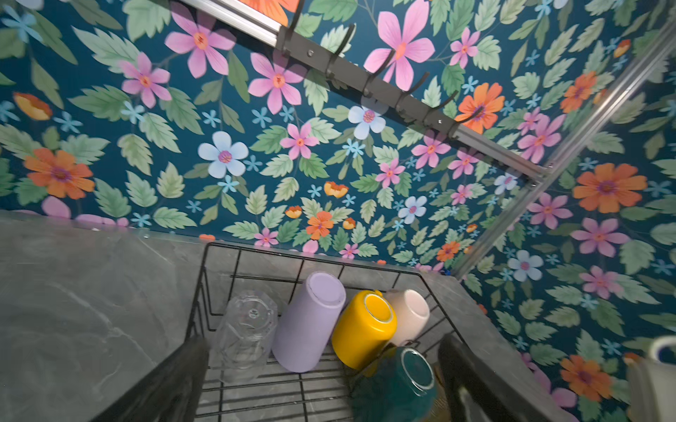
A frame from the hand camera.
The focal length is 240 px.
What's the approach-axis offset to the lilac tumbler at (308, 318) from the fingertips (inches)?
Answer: 6.3 inches
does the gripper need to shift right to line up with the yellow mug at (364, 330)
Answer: yes
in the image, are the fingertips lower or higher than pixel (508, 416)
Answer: higher
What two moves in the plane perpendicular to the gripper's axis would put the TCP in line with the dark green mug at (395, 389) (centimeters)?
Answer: 9.0 centimeters to the right and 22.3 centimeters down
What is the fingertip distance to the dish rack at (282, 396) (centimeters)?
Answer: 32.7 centimeters
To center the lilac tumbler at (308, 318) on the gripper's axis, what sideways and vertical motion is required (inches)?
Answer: 0.7 inches to the left and 6.7 inches down
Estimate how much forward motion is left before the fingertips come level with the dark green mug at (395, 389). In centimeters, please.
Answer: 10.6 centimeters
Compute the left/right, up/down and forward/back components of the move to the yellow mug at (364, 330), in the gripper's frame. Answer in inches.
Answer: 2.5 inches to the right, 8.6 inches down and 7.2 inches forward
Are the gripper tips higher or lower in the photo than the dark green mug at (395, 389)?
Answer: higher
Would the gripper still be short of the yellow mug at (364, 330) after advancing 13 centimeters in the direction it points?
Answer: yes
